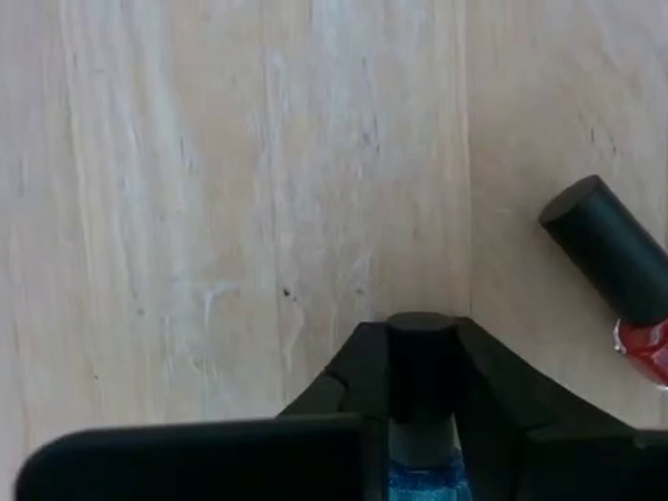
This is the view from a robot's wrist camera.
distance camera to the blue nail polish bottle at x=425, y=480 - 8.5 cm.
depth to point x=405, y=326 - 8.4 cm.
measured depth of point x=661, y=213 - 8.1 cm.
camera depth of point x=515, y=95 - 8.0 cm.
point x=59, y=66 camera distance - 9.2 cm.
